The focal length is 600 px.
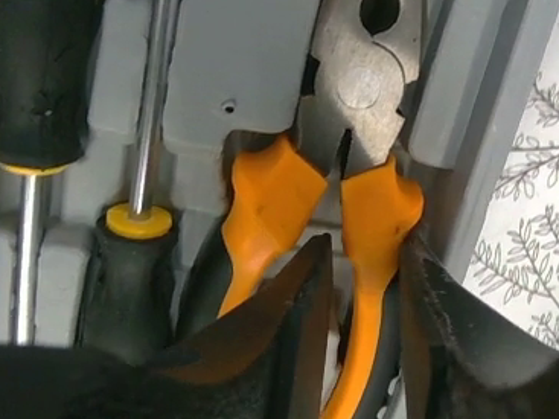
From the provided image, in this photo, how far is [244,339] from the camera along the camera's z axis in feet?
0.283

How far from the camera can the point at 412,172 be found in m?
0.149

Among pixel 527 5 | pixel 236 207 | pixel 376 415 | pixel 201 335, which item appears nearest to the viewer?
pixel 201 335

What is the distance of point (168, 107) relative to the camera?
13.1 cm

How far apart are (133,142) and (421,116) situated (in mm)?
65

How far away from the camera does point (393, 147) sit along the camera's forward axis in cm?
14.8

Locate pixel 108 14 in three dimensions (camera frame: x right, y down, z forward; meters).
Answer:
(-0.034, -0.039, 0.122)

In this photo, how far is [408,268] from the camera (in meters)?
0.129

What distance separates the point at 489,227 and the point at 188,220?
0.085 metres

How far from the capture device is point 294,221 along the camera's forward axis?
0.135 metres

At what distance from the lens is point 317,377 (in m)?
0.142

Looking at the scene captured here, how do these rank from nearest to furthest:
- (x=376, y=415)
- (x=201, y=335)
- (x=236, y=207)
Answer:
1. (x=201, y=335)
2. (x=236, y=207)
3. (x=376, y=415)

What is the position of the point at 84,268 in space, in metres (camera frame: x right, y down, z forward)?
(-0.045, 0.014, 0.148)

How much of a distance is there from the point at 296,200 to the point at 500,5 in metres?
0.062

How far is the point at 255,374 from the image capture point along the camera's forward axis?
70mm

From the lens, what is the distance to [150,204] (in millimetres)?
143

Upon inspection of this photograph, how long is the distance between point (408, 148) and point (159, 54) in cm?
6.0

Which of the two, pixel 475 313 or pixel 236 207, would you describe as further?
pixel 236 207

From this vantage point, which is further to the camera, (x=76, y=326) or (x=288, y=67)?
(x=76, y=326)

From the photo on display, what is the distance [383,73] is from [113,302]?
0.081m

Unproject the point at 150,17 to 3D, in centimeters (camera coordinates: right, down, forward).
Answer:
(-2.6, -3.9, 12.3)

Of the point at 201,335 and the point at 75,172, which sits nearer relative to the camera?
the point at 201,335
